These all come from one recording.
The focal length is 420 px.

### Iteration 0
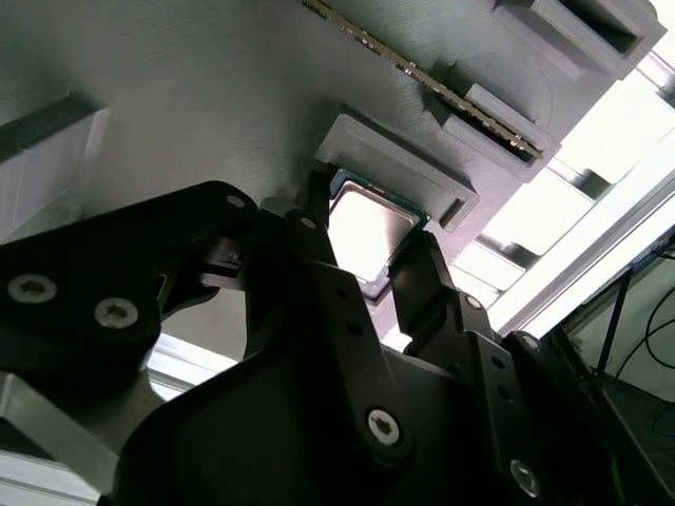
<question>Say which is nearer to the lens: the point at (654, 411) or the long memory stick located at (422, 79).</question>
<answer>the long memory stick located at (422, 79)</answer>

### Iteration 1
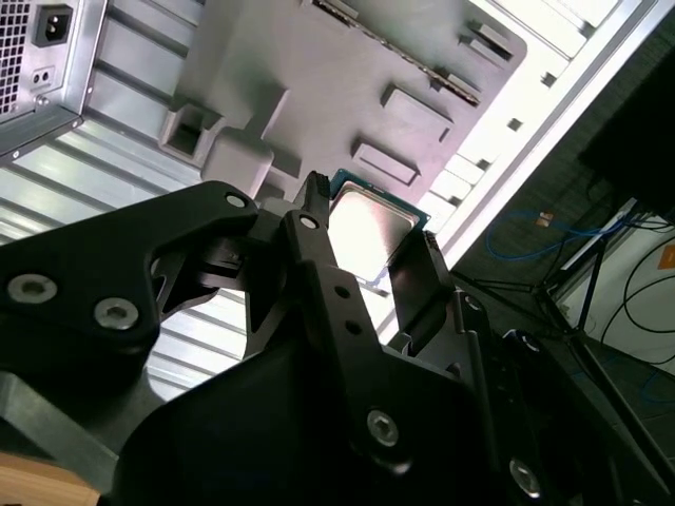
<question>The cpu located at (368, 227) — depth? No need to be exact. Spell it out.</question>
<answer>fifteen centimetres</answer>
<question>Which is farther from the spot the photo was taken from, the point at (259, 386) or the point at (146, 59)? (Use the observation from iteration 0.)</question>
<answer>the point at (146, 59)</answer>

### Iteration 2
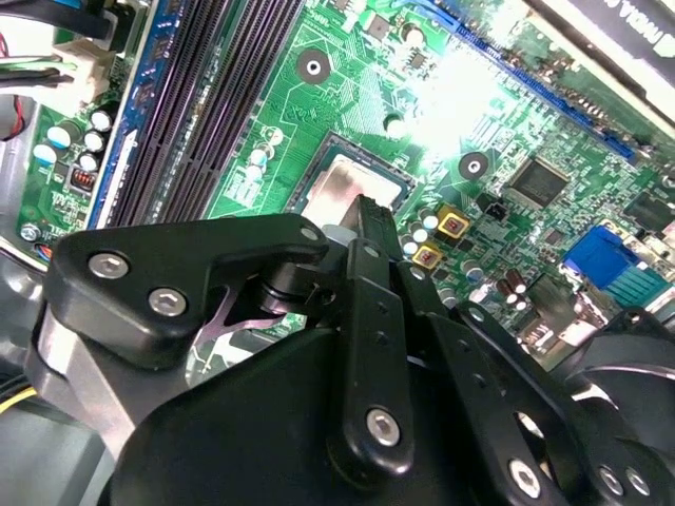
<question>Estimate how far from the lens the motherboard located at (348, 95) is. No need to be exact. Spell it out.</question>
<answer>fifteen centimetres</answer>
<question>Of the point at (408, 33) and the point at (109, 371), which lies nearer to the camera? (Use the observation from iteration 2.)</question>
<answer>the point at (109, 371)</answer>
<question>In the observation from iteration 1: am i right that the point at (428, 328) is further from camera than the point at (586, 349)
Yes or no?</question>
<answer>no</answer>

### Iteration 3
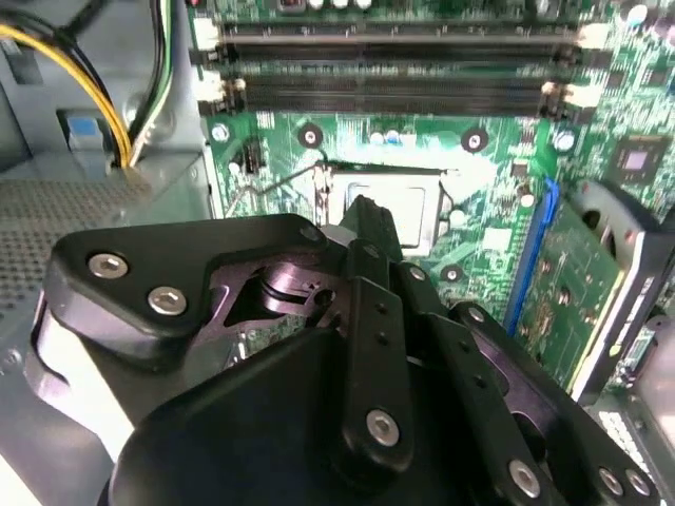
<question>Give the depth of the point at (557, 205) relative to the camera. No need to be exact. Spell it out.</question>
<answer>nineteen centimetres</answer>
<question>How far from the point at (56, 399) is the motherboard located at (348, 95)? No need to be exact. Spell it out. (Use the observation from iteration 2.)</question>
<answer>thirteen centimetres</answer>
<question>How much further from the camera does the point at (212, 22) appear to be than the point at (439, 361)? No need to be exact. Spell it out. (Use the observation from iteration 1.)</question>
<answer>nineteen centimetres</answer>
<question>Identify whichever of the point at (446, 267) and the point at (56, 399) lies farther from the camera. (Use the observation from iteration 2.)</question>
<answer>the point at (446, 267)</answer>
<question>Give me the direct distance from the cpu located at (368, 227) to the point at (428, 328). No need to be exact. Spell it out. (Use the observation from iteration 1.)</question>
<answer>four centimetres</answer>
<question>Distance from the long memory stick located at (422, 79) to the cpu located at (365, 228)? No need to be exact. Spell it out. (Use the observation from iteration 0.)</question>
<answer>five centimetres</answer>
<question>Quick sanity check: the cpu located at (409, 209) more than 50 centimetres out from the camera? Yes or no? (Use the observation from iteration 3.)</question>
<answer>no</answer>
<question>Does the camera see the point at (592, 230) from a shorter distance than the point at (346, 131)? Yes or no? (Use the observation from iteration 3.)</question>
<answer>yes</answer>
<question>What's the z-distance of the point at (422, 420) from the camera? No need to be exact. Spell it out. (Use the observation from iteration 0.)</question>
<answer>seven centimetres</answer>
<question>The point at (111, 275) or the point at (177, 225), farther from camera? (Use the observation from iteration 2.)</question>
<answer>the point at (177, 225)</answer>
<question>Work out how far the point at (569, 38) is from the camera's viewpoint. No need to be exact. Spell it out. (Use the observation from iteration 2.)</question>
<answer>eight centimetres</answer>
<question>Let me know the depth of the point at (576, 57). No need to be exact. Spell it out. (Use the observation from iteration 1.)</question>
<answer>thirty-one centimetres</answer>
